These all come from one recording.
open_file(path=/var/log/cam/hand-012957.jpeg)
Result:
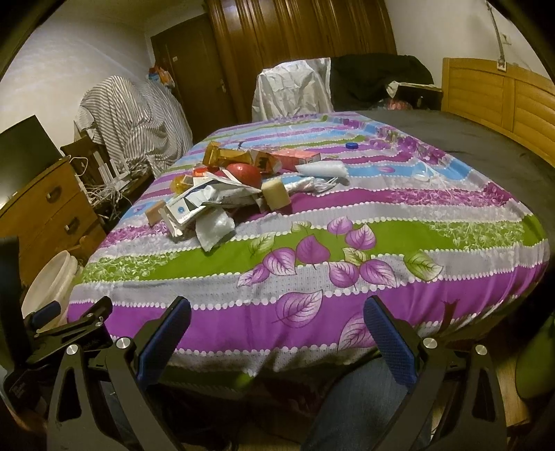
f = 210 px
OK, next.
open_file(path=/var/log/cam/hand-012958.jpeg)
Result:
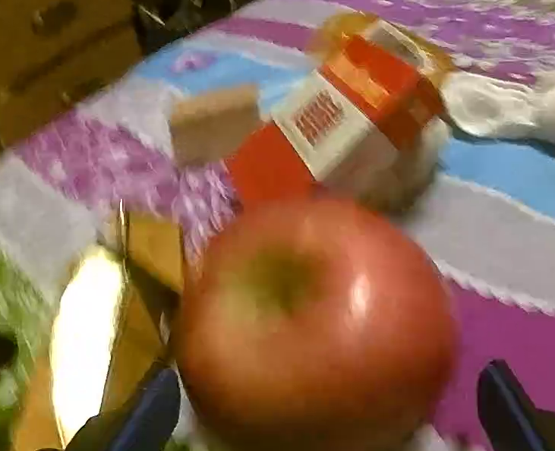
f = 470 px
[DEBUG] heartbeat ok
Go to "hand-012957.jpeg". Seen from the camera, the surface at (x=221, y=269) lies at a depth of 24.1 cm.
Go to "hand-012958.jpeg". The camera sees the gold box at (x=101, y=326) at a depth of 11.9 cm.
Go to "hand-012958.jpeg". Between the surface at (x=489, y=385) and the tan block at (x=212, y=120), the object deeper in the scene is the tan block at (x=212, y=120).
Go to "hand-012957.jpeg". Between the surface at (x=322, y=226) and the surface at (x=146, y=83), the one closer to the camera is the surface at (x=322, y=226).
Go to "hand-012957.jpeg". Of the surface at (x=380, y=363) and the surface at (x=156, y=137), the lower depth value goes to the surface at (x=380, y=363).
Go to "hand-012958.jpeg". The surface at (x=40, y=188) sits 25.8 cm from the camera.
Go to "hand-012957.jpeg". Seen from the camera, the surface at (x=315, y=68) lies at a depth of 135.9 cm.
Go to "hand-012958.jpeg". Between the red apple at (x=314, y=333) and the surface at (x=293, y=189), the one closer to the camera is the red apple at (x=314, y=333).
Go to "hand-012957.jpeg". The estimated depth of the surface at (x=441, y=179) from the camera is 33.2 cm.
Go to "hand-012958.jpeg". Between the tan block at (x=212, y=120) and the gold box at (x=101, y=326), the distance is 14.2 cm.
